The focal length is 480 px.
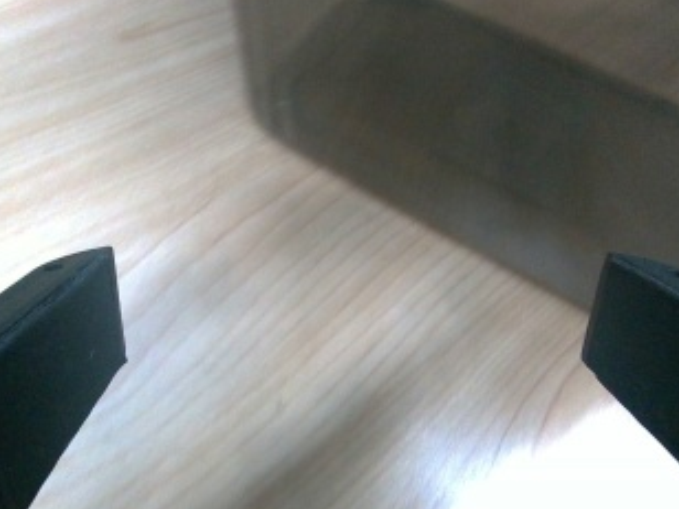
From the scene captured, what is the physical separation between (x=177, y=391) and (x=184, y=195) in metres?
0.069

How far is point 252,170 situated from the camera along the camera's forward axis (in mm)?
177

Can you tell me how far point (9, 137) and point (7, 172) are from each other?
1.6cm

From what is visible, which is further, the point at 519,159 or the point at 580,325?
the point at 519,159

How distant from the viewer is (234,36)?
20.9 cm

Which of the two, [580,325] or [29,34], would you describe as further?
[29,34]

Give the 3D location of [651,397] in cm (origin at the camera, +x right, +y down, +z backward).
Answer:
(4.9, 2.3, -7.8)

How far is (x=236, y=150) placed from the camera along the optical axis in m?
0.180

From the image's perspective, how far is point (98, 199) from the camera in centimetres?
16.2

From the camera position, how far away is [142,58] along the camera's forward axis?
195mm

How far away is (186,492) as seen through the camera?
0.418ft

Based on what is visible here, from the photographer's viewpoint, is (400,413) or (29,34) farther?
(29,34)

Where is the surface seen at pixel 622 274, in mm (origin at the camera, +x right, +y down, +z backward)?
(46, 3, -81)

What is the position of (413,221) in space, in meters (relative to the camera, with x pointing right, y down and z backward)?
(0.027, -0.012, -0.177)

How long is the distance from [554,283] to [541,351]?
0.027m

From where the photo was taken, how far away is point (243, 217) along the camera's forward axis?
167 millimetres

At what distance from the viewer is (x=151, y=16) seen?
0.208 metres

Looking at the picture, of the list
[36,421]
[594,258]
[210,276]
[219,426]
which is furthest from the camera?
[594,258]

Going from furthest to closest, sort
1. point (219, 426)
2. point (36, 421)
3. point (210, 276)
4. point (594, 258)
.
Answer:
point (594, 258) > point (210, 276) > point (219, 426) > point (36, 421)

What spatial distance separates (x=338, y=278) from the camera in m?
0.162

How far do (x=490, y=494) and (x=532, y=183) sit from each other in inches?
4.54

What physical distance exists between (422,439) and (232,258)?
82 mm
